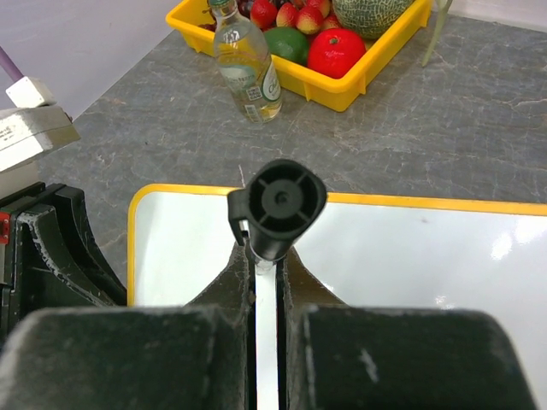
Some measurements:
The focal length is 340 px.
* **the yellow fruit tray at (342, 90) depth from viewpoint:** 15.4 inches.
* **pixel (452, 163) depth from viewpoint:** 14.7 inches.
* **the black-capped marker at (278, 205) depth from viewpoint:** 2.8 inches.
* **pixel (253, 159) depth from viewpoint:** 17.6 inches.
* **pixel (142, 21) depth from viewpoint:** 26.5 inches.
